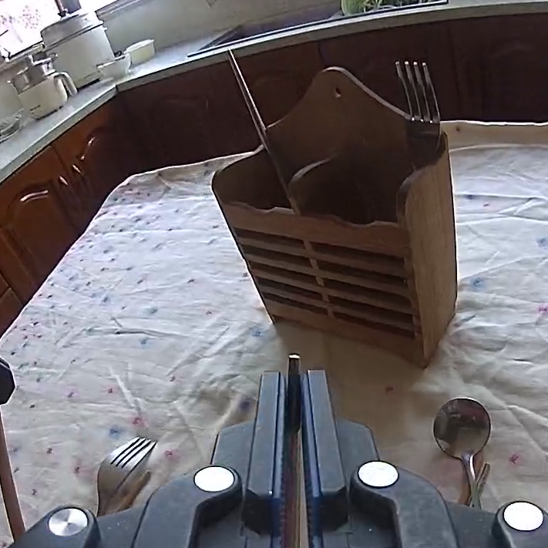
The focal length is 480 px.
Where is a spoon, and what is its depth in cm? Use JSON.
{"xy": [462, 424], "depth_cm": 25.9}
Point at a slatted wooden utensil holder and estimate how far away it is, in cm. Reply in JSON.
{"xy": [360, 263], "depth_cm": 28.9}
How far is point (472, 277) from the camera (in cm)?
36.4
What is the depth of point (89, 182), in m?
1.38
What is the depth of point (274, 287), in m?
0.37
